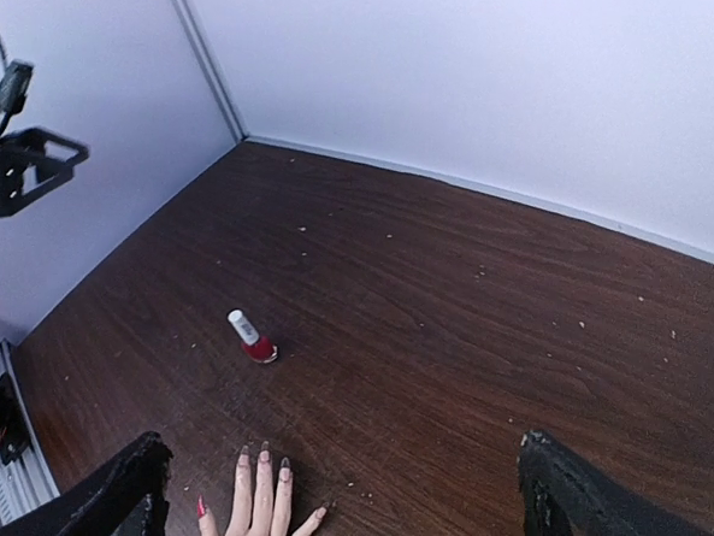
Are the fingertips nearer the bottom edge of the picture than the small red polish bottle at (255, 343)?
Yes.

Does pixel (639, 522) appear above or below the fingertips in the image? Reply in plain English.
In the image, pixel (639, 522) is below the fingertips.

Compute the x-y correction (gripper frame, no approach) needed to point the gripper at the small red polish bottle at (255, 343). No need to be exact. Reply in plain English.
The sideways and vertical offset from the gripper's axis to the small red polish bottle at (255, 343) is 9 centimetres left and 19 centimetres down.

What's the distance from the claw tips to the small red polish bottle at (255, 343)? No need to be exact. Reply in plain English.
The small red polish bottle at (255, 343) sits 36 centimetres from the gripper's fingertips.

